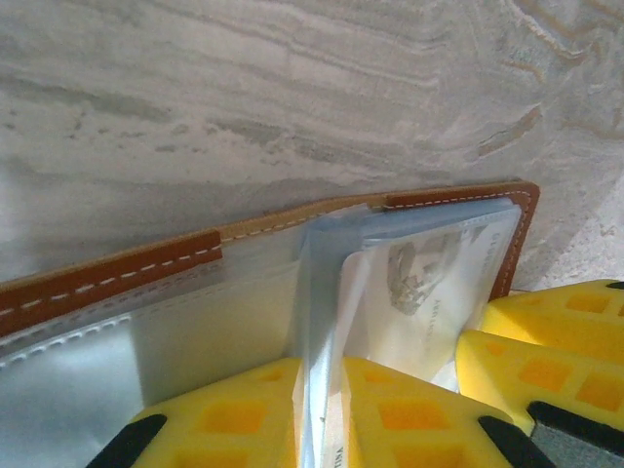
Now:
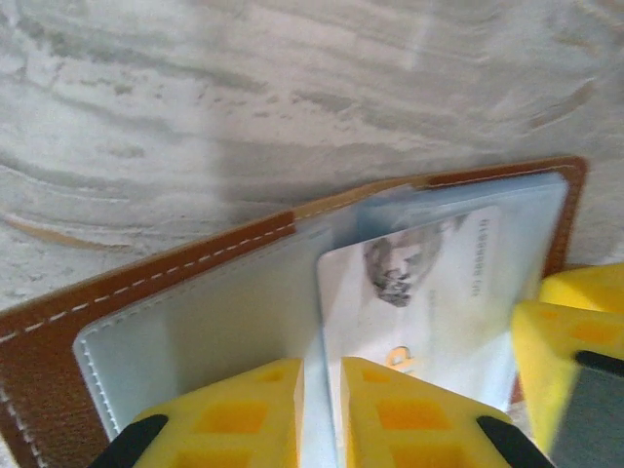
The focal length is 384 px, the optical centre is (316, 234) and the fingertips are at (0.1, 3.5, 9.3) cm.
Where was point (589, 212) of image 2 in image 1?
[531, 236]
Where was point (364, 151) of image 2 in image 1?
[298, 187]
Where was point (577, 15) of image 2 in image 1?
[526, 37]
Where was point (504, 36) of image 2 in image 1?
[454, 57]
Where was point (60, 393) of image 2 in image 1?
out of view
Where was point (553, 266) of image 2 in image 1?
[499, 292]
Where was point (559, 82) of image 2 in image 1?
[506, 108]
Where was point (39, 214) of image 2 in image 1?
out of view
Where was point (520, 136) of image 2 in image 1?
[468, 164]
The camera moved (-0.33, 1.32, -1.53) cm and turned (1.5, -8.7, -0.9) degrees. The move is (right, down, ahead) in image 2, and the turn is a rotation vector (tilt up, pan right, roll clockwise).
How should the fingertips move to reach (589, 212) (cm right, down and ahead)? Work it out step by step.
In image 1: (531, 236)
Lens distortion: small
Without the rotation = (531, 236) rotated by (-1.5, 8.7, 0.9) degrees = (615, 251)
Disparity in y = 251 - 212 = 39 px
Pixels from centre = 251 - 234 = 17 px
Depth = (focal length × move down - pixels from centre × move ahead) / disparity = (384 × 1.32 - 17 × (-1.53)) / 39 = (506.88 - (-26.01)) / 39 = 532.89 / 39 = 13.7 cm
Right of the camera ≈ 9.9 cm
Down from the camera ≈ -0.8 cm
Offset = (right, down, depth) - fingertips = (9.9, -0.8, 13.7) - (0.1, 3.5, 9.3) = (9.8, -4.3, 4.4) cm
Between the fingers? no
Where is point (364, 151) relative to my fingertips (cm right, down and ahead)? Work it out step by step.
In image 1: (298, 187)
Lens distortion: small
Without the rotation = (298, 187) rotated by (-1.5, 8.7, 0.9) degrees = (357, 197)
Disparity in y = 197 - 151 = 46 px
Pixels from centre = 197 - 234 = -37 px
Depth = (focal length × move down - pixels from centre × move ahead) / disparity = (384 × 1.32 - (-37) × (-1.53)) / 46 = (506.88 - 56.61) / 46 = 450.27 / 46 = 9.8 cm
Right of the camera = (x - centre x) × depth / focal length = (364 - 316) × 9.8 / 384 = 1.2 cm
Down from the camera = (y - centre y) × depth / focal length = (151 - 234) × 9.8 / 384 = -2.1 cm
Offset = (right, down, depth) - fingertips = (1.2, -2.1, 9.8) - (0.1, 3.5, 9.3) = (1.1, -5.6, 0.5) cm
Between the fingers? no
